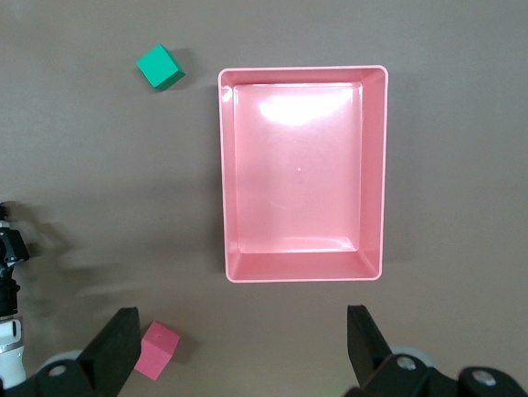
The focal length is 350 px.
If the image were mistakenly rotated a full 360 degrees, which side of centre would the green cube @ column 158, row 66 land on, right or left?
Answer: Left.
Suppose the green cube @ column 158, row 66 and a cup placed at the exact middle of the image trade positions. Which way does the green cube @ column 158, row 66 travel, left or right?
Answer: Right.
